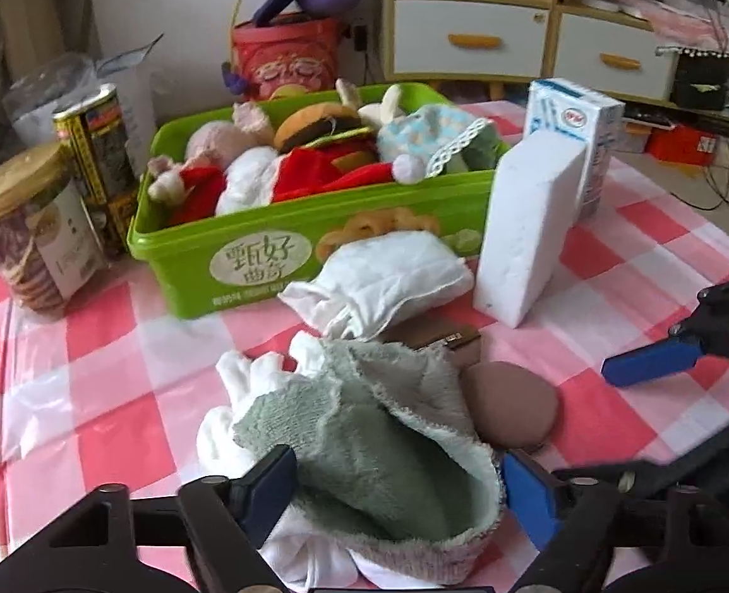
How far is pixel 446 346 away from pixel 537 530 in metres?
0.145

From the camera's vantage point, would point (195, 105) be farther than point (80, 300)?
Yes

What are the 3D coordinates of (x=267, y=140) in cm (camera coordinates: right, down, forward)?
(-7.7, -12.4, 35.4)

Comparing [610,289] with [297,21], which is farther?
[297,21]

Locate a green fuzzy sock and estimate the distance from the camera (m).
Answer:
(385, 441), 0.153 m

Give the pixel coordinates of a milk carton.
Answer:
[580,138]

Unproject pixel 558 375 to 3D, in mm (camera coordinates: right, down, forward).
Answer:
(104, 41, 237)

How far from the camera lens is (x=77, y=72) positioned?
0.864m

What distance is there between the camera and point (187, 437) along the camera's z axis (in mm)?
221

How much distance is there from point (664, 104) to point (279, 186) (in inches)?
49.51

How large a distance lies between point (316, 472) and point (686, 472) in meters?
0.124

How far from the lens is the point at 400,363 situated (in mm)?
198

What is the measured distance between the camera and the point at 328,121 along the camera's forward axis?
1.084ft

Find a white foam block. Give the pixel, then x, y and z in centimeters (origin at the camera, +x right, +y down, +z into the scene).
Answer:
(530,220), at (7.9, -3.8, 21.7)

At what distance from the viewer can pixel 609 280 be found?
0.298 m

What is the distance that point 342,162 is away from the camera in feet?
1.099

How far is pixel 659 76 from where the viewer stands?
99.3cm

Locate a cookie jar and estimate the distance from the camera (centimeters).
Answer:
(34, 232), 25.6 centimeters

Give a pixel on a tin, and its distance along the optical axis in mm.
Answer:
(97, 157), 288 mm

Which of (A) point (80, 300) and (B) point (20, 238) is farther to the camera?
(A) point (80, 300)

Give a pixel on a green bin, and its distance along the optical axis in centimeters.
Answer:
[277, 245], 26.8 centimeters

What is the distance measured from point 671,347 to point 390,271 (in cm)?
14.6

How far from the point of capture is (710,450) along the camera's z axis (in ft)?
0.392
